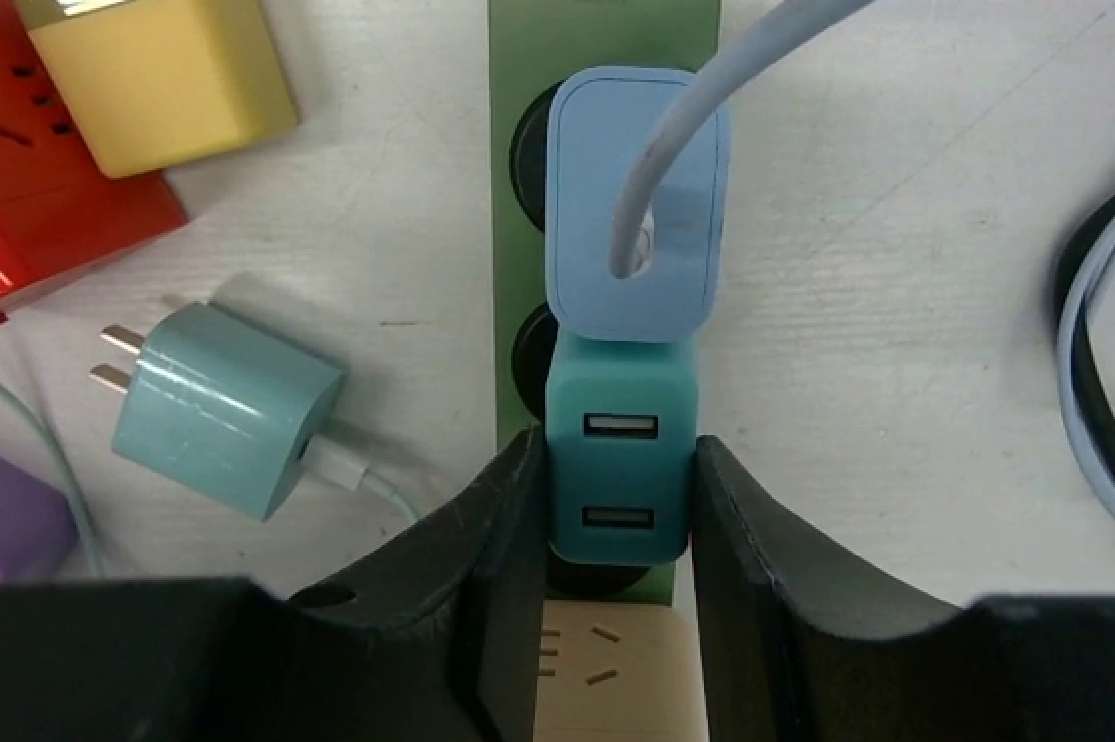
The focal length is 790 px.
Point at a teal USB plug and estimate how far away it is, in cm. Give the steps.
Location: (619, 395)
Endpoints: (614, 563), (624, 344)
Size in pixels = √((624 − 614)² + (563 − 344)²) = 219 px
Real size ≈ 3.8 cm
Distance = focal length × real size / size in pixels = 790 × 3.8 / 219 = 13.7 cm
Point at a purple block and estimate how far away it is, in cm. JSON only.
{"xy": [24, 533], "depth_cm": 21.7}
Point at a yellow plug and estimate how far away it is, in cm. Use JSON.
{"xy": [144, 20], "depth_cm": 15.7}
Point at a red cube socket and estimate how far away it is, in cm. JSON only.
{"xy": [50, 216], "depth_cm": 15.7}
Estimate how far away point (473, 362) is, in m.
0.211
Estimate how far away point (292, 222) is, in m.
0.199
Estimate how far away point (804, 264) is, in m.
0.197
